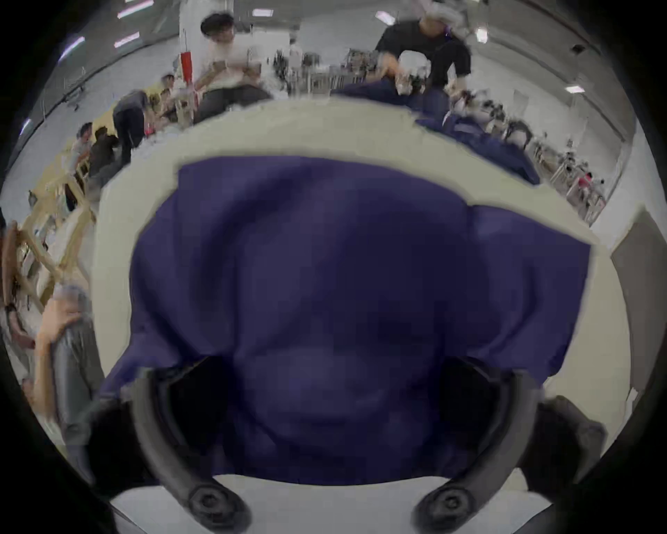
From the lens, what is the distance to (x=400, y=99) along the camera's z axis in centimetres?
80.8

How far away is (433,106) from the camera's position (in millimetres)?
690
